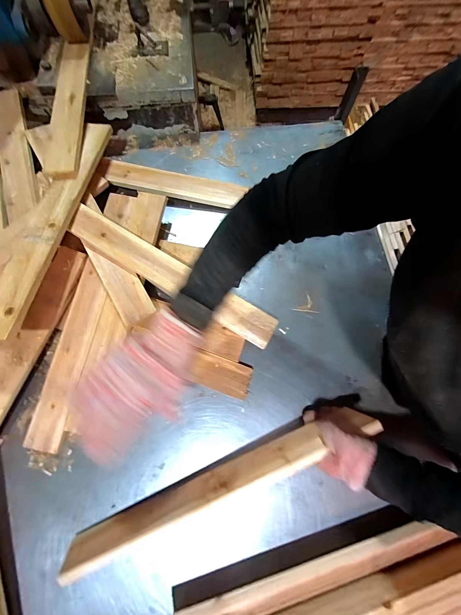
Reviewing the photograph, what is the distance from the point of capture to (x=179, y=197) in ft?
1.941

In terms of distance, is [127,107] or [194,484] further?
[127,107]

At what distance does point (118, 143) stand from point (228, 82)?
159.1cm

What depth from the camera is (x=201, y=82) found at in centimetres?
182.7

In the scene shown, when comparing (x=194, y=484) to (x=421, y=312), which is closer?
(x=421, y=312)

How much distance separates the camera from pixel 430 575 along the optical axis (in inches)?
14.28

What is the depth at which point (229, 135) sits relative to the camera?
0.671m

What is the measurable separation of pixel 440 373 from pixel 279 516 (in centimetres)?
36.4

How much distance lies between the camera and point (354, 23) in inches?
45.50

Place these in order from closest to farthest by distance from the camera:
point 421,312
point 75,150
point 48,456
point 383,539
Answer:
1. point 421,312
2. point 383,539
3. point 48,456
4. point 75,150

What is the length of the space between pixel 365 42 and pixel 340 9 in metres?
0.211

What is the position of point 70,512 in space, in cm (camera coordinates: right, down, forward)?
(-25.6, 32.8, 41.4)

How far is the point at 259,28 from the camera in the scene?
129.2 centimetres

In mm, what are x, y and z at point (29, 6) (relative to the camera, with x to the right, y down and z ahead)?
(-419, -628, 539)

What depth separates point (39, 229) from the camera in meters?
0.453

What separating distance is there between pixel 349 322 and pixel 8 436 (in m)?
0.655

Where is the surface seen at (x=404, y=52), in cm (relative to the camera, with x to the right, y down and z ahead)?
(85.8, -125.8, 127.5)

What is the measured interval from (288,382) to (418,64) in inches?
71.91

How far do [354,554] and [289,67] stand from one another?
72.33 inches

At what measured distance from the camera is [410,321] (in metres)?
0.218

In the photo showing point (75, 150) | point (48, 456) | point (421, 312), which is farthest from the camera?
point (75, 150)

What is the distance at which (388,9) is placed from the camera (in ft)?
3.640

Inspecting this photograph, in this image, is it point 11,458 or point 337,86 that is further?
point 337,86
